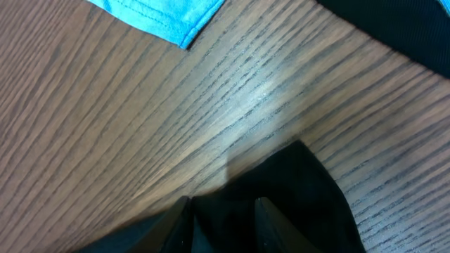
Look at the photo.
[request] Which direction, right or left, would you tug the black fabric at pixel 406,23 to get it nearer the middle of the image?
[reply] left
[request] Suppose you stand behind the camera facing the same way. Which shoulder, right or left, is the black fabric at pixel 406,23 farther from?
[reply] left
